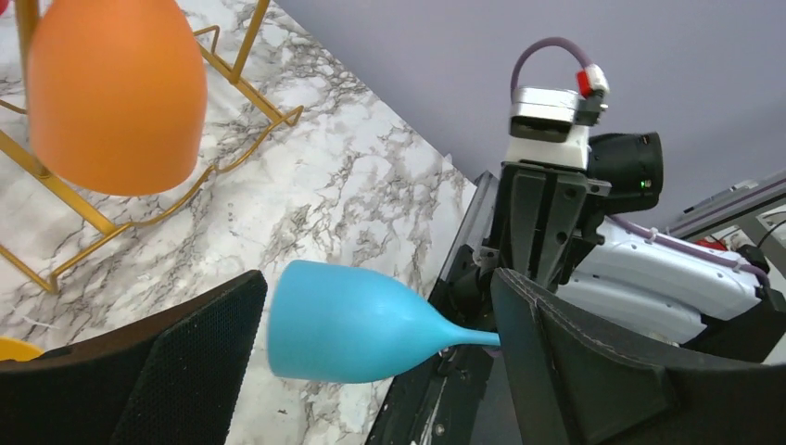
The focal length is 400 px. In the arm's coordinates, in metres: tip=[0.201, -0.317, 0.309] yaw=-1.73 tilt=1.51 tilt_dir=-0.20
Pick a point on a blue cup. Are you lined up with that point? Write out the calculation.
Blue cup: at (356, 329)
Where the gripper would land if it went straight down: (206, 414)
Offset right in the picture ~ 0.040 m
Offset up in the picture ~ 0.019 m
Picture right, in the arm's axes = (cos(yaw), sin(yaw)) = (cos(-1.73), sin(-1.73)) = (-0.159, -0.987)
Picture up, in the arm's axes = (-sin(yaw), cos(yaw)) = (0.987, -0.159)
Move = offset right * picture right + offset up * picture up = 0.040 * (-0.159, -0.987) + 0.019 * (0.987, -0.159) = (0.012, -0.043) m
Goal = tip + move = (0.201, -0.317) + (0.012, -0.043) = (0.213, -0.360) m
Distance to move = sqrt(0.012**2 + (-0.043)**2) = 0.045 m
Lined up (within 0.02 m)? 0.045 >= 0.02, so no
